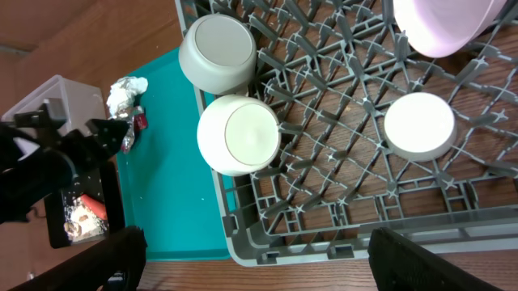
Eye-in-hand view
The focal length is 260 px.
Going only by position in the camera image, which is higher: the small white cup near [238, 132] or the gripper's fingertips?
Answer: the small white cup near [238, 132]
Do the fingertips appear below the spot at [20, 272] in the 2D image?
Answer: no
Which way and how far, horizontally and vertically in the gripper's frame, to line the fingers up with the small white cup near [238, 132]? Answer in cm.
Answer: left: 2.5 / down: 5.4
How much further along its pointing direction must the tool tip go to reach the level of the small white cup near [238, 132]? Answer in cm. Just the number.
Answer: 23.9
